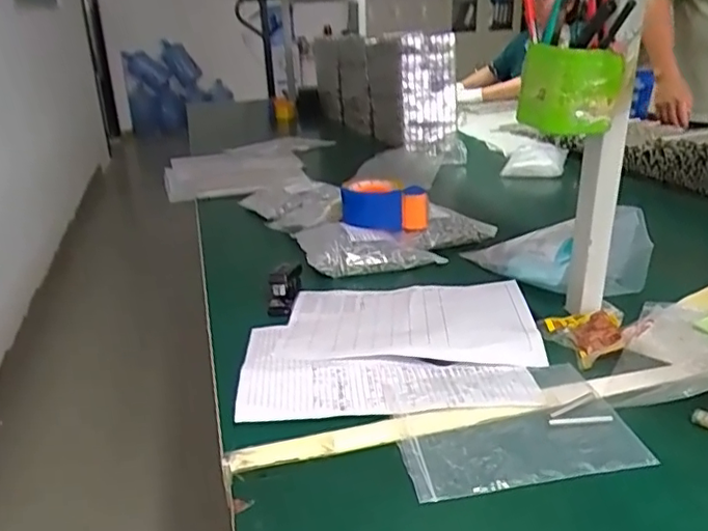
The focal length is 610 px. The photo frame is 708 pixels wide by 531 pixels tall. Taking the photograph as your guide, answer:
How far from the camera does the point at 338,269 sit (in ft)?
2.952

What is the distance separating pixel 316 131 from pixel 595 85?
2.139 meters

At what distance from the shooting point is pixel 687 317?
72.5 cm

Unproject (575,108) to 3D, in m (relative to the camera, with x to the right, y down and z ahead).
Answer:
(0.222, -0.158, 0.613)

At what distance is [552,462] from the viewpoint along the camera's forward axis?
20.05 inches

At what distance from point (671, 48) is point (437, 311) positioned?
67.16 inches

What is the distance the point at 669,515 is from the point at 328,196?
0.803 metres

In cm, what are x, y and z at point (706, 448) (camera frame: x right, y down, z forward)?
(30.3, 15.7, 52.4)

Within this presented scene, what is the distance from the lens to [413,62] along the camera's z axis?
5.832ft

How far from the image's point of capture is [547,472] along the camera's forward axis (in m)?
0.500

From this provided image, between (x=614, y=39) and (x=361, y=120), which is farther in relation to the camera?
(x=361, y=120)

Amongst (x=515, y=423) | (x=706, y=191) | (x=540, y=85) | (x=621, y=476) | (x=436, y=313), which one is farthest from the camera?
(x=706, y=191)

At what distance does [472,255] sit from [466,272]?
0.084 metres

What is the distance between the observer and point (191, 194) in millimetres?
1385

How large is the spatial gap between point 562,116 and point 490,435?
12.73 inches

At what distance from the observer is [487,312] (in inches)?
29.67

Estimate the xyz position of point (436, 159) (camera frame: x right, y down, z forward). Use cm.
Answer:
(22.6, -29.2, 167.4)

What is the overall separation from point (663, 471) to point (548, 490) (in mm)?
100

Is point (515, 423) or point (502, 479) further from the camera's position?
point (515, 423)

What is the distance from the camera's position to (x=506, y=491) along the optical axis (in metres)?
0.483

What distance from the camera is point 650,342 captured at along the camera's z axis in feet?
2.238

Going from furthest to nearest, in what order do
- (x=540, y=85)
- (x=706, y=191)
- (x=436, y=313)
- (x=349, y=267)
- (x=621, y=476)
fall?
(x=706, y=191) → (x=349, y=267) → (x=436, y=313) → (x=540, y=85) → (x=621, y=476)

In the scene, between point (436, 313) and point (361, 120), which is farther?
point (361, 120)
